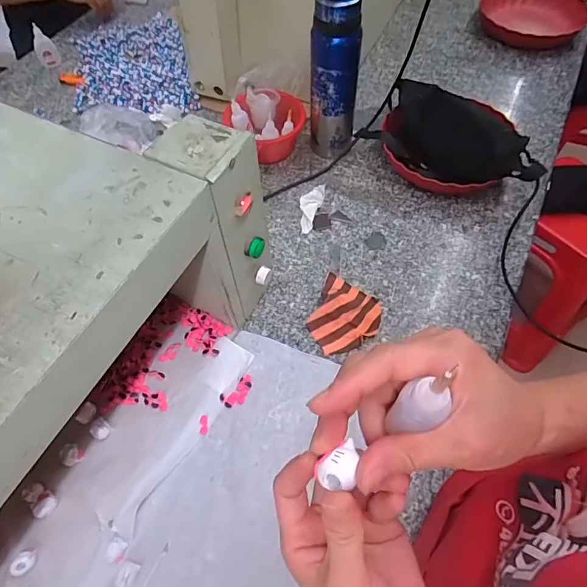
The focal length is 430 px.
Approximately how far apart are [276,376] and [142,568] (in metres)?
0.272

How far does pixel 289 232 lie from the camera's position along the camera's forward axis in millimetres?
748

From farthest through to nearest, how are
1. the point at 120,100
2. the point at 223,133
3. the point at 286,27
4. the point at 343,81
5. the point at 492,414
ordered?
the point at 120,100
the point at 286,27
the point at 343,81
the point at 223,133
the point at 492,414

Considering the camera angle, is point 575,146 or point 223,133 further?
point 575,146

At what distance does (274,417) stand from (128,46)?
96.0 cm

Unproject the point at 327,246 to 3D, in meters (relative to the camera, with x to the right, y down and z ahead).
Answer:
(0.058, -0.080, 0.732)

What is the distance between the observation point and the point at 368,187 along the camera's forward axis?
803 millimetres

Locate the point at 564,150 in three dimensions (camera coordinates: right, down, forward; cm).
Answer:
(106.7, -56.2, 170.3)

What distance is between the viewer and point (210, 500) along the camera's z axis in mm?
532

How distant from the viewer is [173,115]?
876 mm

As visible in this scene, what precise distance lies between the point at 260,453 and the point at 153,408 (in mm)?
155

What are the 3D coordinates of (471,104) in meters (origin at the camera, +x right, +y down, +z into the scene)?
(0.331, -0.353, 0.808)

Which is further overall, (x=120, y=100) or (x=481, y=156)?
(x=120, y=100)

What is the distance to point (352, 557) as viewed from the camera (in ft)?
0.696

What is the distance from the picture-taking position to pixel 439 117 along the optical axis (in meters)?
0.758

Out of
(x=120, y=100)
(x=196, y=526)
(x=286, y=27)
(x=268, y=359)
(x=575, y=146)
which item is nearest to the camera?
(x=196, y=526)

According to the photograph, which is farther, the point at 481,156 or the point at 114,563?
the point at 481,156

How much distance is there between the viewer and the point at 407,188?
0.793 metres

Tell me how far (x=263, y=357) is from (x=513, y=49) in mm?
941

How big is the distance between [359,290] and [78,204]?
1.381 feet

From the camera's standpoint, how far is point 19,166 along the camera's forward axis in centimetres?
42.1

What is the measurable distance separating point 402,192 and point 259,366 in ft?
1.380

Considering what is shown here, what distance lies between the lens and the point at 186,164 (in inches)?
16.77
